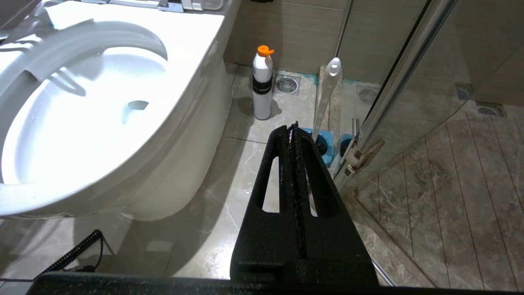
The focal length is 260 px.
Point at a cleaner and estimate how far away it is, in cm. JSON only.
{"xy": [263, 62], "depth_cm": 73.8}
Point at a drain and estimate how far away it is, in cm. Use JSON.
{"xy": [286, 84], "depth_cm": 104.0}
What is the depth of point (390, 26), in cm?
83.9
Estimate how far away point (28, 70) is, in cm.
49.8
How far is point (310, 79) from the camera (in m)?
1.060
